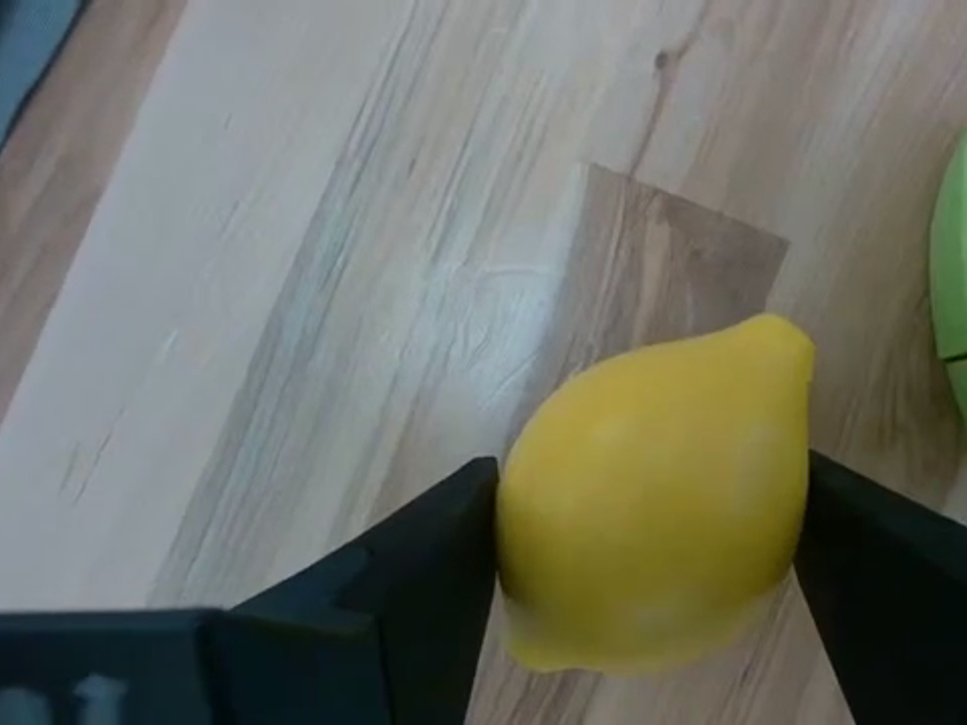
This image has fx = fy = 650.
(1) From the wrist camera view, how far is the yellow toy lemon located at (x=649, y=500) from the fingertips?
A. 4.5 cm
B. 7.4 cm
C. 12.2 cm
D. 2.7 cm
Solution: D
